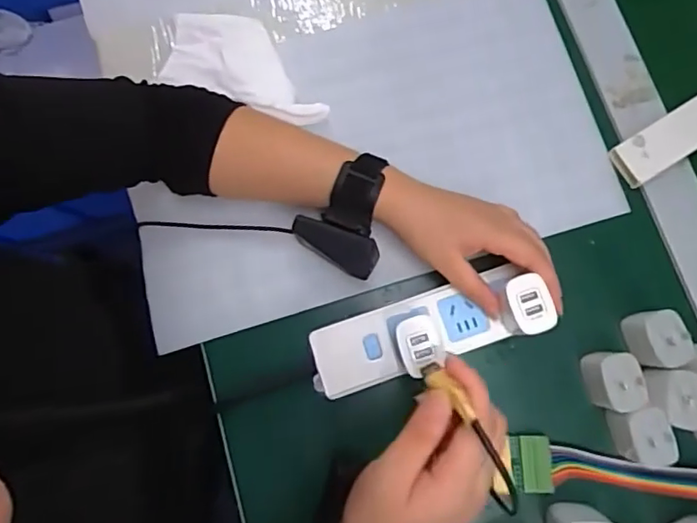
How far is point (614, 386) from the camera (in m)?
0.414
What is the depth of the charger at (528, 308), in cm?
41.3
